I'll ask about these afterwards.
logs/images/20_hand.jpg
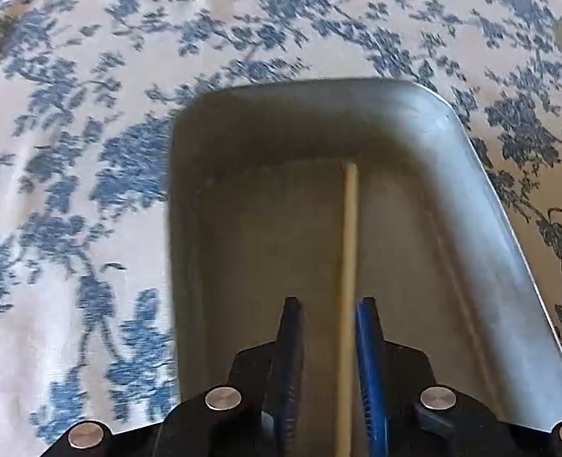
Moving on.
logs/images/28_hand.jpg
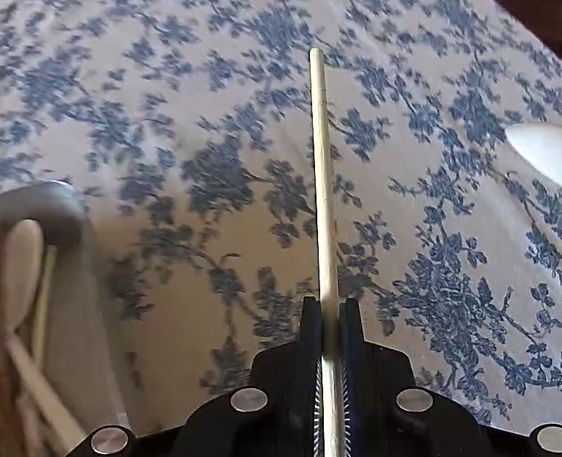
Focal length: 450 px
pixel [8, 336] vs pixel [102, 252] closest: pixel [8, 336]
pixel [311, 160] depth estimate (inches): 12.7
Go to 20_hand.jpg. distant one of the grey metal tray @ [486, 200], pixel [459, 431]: grey metal tray @ [486, 200]
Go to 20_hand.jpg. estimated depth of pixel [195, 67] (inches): 11.0
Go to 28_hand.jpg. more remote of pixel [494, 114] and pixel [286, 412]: pixel [494, 114]
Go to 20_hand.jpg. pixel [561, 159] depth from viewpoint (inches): 9.6
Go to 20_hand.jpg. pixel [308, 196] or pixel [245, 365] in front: pixel [245, 365]
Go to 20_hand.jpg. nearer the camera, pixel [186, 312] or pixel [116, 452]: pixel [116, 452]
